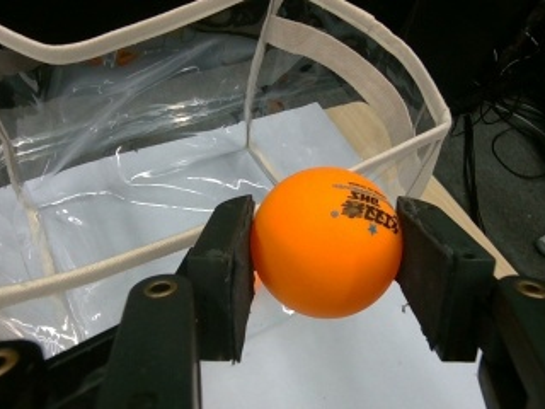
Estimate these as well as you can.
depth at pixel (264,312) ... 0.340 metres
Distance (pixel (264,312), pixel (487,184)) ... 1.333 metres
Euclidean pixel (225,135)–pixel (433,125) ... 0.276 metres
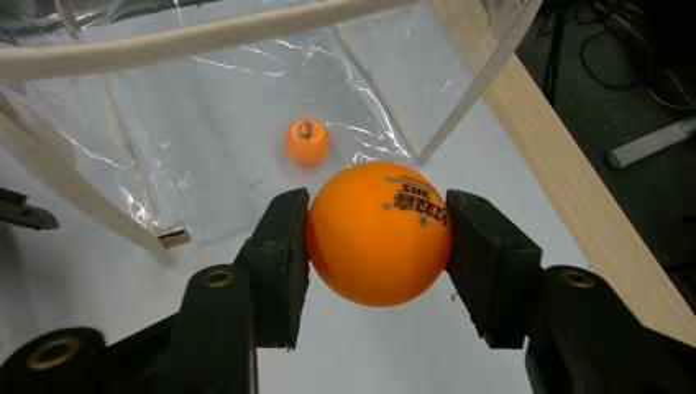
depth at pixel (119,255) ... 0.274 metres
Distance (pixel (363,353), pixel (489,199)) ... 0.187 metres
Euclidean pixel (119,255)–pixel (544,158) ... 0.426 metres
